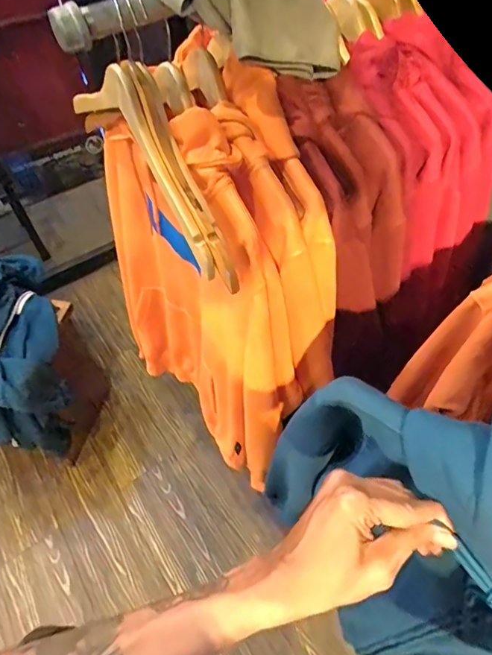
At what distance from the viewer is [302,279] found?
625 millimetres

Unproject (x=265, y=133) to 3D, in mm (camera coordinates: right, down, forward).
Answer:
(23, -235, 552)

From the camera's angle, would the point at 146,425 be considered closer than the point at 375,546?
No

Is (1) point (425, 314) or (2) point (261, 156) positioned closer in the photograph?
(2) point (261, 156)

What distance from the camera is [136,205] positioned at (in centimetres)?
77.3

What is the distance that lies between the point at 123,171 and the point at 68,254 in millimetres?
1954

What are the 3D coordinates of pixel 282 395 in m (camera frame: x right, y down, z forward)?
(0.058, 0.106, 0.748)

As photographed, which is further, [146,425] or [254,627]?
[146,425]

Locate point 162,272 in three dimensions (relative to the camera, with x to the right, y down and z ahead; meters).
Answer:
(-0.156, -0.106, 0.889)

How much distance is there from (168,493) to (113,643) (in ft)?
3.919

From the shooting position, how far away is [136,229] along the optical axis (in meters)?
0.838

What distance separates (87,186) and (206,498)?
5.628 feet

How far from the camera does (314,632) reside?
123.6 centimetres

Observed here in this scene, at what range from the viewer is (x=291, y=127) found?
1.868ft

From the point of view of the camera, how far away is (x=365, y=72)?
1.944ft

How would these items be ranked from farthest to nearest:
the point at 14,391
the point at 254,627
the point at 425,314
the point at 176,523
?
the point at 176,523 → the point at 14,391 → the point at 425,314 → the point at 254,627

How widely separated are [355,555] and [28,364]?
1.082 metres

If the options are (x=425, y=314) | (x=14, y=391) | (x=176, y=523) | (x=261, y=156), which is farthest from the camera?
(x=176, y=523)

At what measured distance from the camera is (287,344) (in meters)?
0.677

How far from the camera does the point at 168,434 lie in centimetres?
155.3

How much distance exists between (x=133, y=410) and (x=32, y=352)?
47.0 cm

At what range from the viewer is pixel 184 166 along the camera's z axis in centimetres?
57.3

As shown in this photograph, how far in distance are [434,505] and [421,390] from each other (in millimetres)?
313
